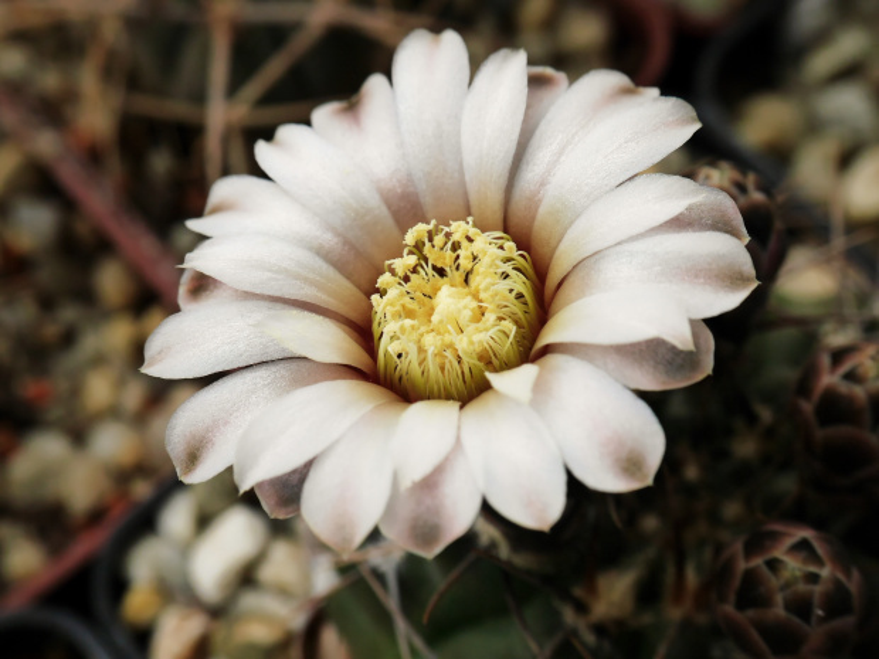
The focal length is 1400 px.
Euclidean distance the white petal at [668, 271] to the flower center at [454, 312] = 0.022 m
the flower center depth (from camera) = 0.113 m
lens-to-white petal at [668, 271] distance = 0.097 m
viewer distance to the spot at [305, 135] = 0.114 m
